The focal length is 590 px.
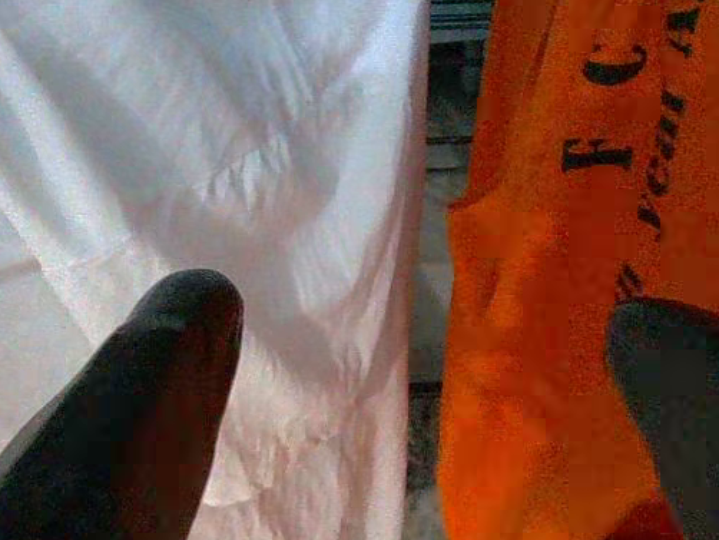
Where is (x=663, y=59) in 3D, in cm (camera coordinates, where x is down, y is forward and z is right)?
(-8.0, 21.4, 11.5)

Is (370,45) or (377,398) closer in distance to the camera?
(370,45)

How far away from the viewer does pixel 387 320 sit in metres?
0.34

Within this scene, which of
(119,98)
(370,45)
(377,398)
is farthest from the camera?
(377,398)

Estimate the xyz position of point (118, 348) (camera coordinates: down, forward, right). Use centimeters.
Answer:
(1.0, 7.5, -3.1)

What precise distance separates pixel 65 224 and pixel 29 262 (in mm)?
21

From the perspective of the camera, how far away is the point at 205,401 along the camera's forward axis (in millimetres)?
83

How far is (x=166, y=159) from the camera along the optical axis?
0.23 meters

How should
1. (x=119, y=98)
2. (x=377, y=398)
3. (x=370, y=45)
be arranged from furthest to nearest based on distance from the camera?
(x=377, y=398)
(x=370, y=45)
(x=119, y=98)

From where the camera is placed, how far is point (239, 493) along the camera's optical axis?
32.9cm

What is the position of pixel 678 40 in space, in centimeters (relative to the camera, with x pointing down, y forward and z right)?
(-8.4, 20.7, 11.7)

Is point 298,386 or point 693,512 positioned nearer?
point 693,512

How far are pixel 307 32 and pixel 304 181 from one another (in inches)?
2.72

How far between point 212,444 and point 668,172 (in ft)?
0.69

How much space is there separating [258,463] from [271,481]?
0.02 meters

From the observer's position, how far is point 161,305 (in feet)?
0.28

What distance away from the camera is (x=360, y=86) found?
291 millimetres

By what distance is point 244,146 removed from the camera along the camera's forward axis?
0.26 m

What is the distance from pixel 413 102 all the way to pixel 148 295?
0.765ft

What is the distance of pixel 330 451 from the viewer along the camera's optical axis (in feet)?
1.19

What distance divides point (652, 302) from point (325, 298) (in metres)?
0.24

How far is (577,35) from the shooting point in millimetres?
214

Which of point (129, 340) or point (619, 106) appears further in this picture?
point (619, 106)
